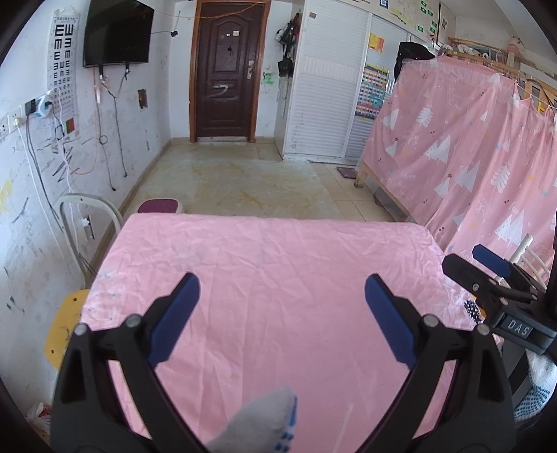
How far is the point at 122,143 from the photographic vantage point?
123.3 centimetres

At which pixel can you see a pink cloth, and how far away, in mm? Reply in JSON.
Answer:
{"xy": [272, 265], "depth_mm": 277}

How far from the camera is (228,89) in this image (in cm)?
230.1

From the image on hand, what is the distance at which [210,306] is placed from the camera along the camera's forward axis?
215mm

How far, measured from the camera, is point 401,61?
1343mm

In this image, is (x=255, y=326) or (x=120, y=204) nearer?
(x=255, y=326)

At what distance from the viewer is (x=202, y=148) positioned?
2447 mm

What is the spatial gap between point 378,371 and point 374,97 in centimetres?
270.6

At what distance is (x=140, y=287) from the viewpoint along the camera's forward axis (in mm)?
211

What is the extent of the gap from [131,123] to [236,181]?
3.687 ft

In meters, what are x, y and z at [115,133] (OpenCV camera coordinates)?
(-1.195, -0.624, 1.100)

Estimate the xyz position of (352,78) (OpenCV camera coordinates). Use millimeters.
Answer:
(770, -1546, 1881)

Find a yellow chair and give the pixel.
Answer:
[64, 328]

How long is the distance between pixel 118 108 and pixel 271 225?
1.603m

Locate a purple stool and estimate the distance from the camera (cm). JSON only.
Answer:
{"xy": [160, 206], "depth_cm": 130.6}

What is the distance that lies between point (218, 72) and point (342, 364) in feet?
9.572

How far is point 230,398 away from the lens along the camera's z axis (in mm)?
139

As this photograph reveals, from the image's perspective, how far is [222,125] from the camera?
2.582 m

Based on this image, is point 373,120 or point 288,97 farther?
point 373,120
